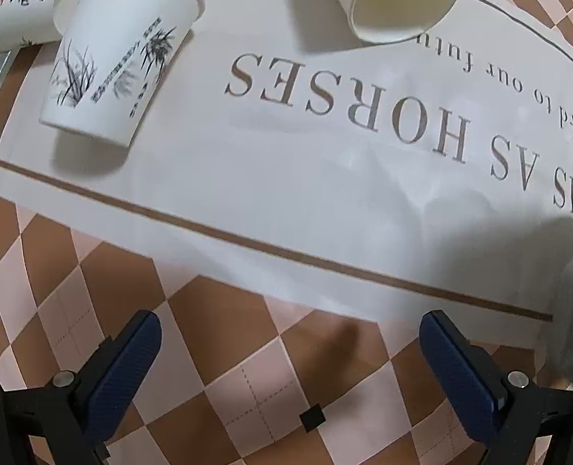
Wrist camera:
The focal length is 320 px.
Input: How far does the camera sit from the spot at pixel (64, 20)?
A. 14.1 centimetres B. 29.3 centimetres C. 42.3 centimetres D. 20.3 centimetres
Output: A
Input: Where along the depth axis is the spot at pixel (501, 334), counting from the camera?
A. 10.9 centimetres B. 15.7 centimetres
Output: B
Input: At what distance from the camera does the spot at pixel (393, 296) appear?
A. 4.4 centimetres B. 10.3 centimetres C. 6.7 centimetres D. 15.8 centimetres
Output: D
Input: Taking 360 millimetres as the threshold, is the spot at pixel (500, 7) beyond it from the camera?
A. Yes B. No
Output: B
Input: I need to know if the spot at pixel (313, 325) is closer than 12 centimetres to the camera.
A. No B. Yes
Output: A
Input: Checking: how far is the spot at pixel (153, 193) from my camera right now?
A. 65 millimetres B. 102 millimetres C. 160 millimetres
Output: C
